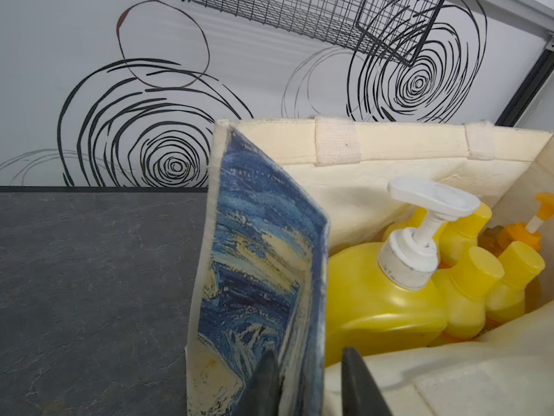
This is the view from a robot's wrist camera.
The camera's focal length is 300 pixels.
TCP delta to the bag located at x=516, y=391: 9 cm right, then 5 cm down, then 2 cm forward
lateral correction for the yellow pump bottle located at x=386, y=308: right
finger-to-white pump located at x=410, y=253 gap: 12 cm
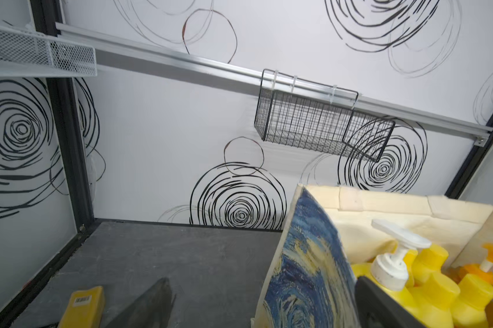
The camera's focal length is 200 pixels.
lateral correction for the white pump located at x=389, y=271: right
